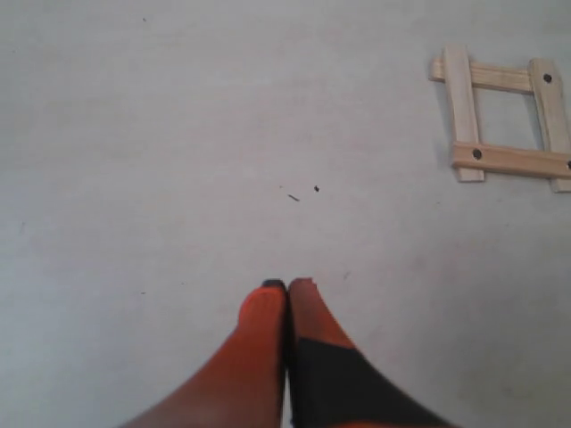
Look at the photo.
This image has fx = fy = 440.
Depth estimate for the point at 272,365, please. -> Looking through the camera, the point at 272,365 is about 0.076 meters away.
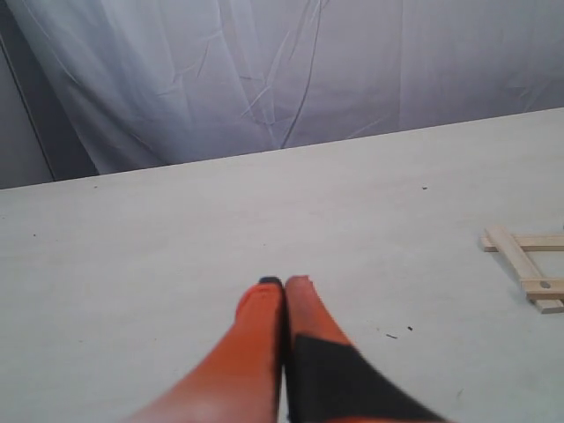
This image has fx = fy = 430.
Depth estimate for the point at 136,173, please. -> Looking through the camera, the point at 136,173 is about 0.671 meters away.
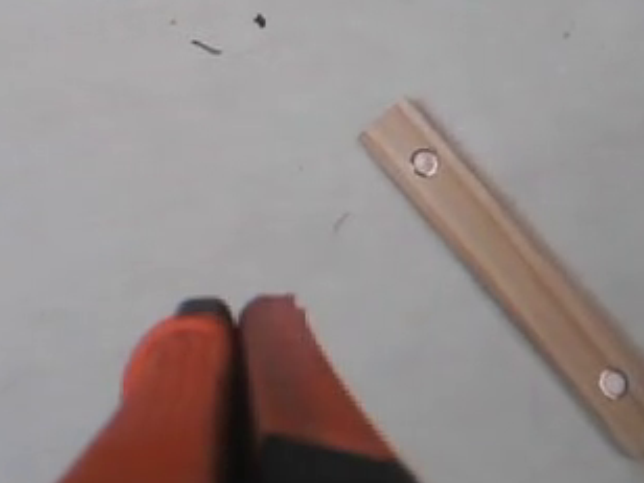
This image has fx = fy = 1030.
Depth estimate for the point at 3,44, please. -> Looking through the camera, the point at 3,44 is about 0.275 meters away.
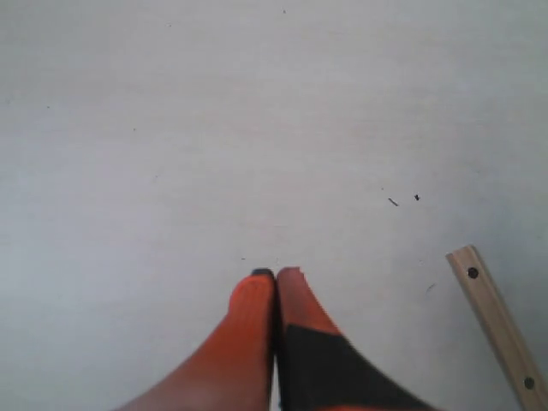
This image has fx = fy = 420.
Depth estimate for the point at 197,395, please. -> Looking through the camera, the point at 197,395 is about 0.061 meters away.
